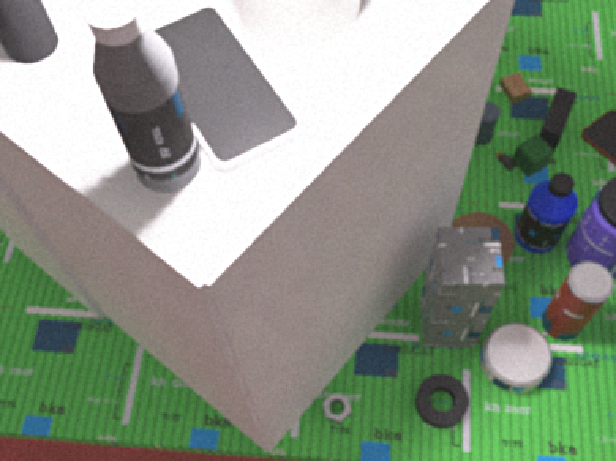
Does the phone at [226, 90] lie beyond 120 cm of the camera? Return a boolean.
False
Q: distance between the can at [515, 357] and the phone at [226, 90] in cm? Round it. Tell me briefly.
I'd say 55 cm.
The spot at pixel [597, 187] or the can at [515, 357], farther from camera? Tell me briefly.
The spot at pixel [597, 187] is the farther one.
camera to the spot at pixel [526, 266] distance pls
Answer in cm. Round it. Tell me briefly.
Its depth is about 100 cm.
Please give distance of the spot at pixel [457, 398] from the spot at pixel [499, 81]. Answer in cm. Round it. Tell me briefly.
My estimate is 52 cm.
